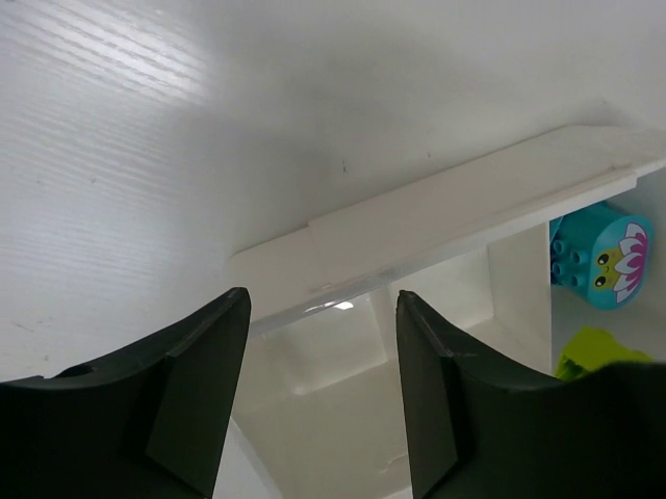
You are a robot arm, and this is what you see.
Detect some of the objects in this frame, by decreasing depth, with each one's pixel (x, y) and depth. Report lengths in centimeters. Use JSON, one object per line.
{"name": "white plastic bin", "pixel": [318, 400], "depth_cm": 28.7}
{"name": "teal toy block", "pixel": [599, 252], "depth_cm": 23.5}

